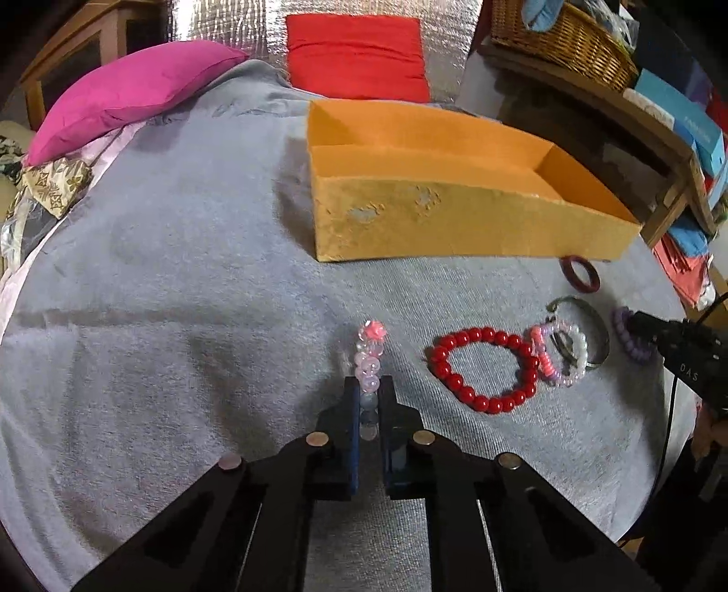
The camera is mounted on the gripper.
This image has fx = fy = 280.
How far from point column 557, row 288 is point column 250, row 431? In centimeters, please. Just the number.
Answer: 23.9
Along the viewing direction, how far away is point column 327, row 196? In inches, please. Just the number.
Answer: 5.4
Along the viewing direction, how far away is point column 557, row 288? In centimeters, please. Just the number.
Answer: 19.1
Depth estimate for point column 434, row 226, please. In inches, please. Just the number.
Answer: 6.6
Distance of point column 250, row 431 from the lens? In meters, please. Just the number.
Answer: 0.115
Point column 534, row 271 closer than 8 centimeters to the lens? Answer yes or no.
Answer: No
